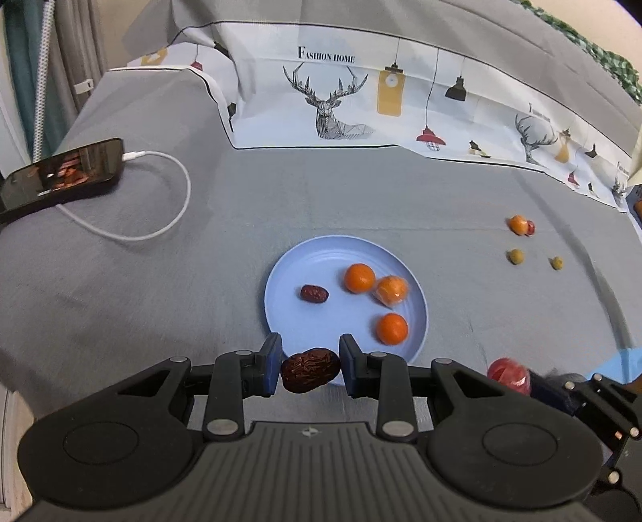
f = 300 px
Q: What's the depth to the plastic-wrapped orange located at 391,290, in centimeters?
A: 34.6
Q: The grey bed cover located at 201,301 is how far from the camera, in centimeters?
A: 28.9
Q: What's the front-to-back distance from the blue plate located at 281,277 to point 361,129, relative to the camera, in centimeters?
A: 22.3
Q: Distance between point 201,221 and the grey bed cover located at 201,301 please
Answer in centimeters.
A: 11.4
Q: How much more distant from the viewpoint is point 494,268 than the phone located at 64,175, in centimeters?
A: 22.9
